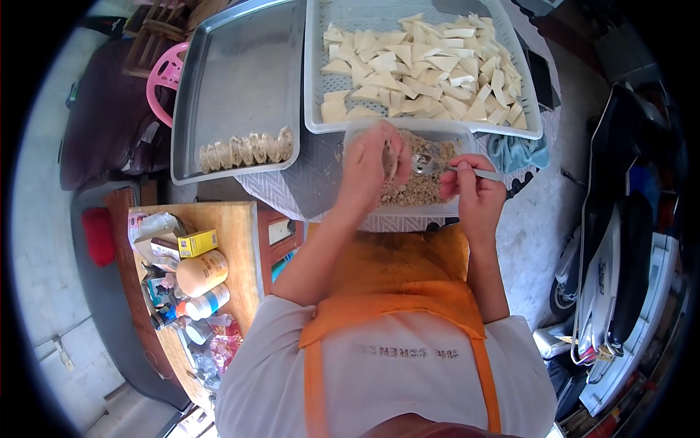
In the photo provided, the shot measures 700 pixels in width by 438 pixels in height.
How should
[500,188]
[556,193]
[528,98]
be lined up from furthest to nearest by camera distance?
1. [556,193]
2. [528,98]
3. [500,188]

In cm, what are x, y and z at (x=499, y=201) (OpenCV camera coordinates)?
(17.6, -3.5, 23.0)

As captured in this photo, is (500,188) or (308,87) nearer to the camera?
(500,188)

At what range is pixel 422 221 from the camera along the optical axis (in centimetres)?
40.7

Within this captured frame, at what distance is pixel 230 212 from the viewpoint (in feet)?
1.883

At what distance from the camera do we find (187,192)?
3.826ft

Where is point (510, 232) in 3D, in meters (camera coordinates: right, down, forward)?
(0.871, 0.012, 1.035)

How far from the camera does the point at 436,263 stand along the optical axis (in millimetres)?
415

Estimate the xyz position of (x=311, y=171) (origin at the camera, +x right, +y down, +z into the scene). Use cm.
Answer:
(-8.0, -10.9, 40.1)

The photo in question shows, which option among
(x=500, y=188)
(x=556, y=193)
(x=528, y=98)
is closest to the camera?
(x=500, y=188)

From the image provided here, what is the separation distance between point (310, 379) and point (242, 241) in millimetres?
516

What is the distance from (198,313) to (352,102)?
2.094 feet

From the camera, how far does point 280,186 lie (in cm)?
41.2

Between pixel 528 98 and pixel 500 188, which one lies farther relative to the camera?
pixel 528 98

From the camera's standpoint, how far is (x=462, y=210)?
247mm

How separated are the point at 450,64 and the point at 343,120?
0.710 feet

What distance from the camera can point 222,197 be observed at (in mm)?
1159

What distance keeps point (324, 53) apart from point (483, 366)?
0.559 metres

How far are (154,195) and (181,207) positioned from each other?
2.795 feet

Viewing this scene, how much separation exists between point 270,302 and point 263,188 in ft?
0.740

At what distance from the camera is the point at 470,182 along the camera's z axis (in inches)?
9.33

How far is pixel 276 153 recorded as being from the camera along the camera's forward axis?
0.378m
